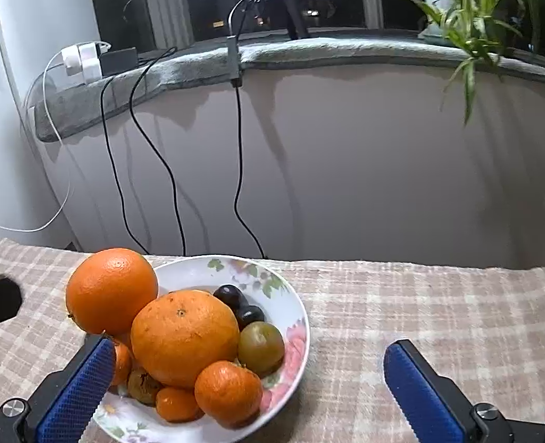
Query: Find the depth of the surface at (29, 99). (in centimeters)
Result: ~48.1 centimeters
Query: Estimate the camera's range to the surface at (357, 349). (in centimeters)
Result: ~23.1 centimeters
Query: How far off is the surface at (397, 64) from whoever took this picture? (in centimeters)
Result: ~34.9 centimeters
